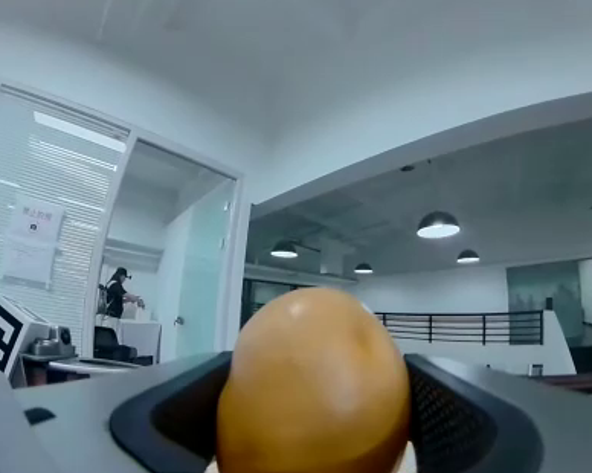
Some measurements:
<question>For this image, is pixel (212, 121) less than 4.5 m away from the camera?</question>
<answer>Yes.</answer>
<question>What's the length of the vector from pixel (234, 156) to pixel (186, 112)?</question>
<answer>0.57 m.</answer>
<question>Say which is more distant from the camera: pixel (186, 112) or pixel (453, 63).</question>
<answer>Pixel (186, 112).</answer>
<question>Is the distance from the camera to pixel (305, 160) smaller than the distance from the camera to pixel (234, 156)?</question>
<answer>Yes.</answer>
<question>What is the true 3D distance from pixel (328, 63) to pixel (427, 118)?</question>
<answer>1.36 m.</answer>
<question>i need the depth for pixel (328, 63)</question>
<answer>1.87 m.</answer>
